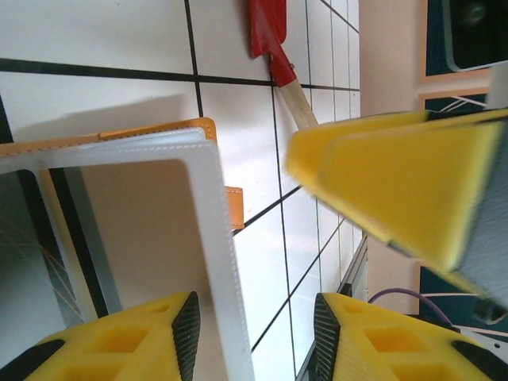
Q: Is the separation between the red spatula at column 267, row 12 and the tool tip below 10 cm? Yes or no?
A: no
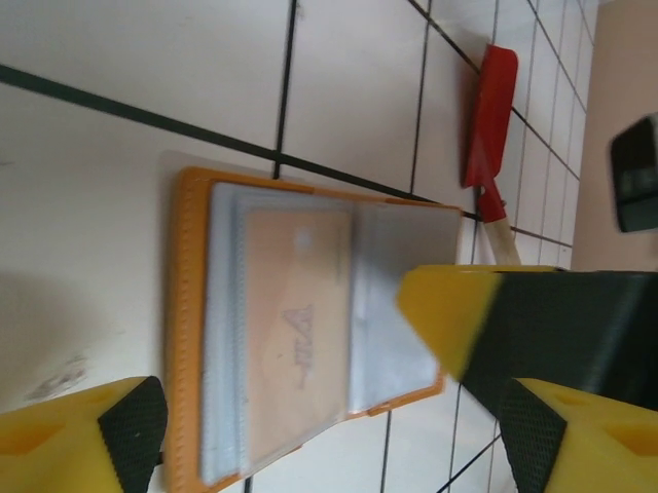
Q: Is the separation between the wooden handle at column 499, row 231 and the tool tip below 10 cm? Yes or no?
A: no
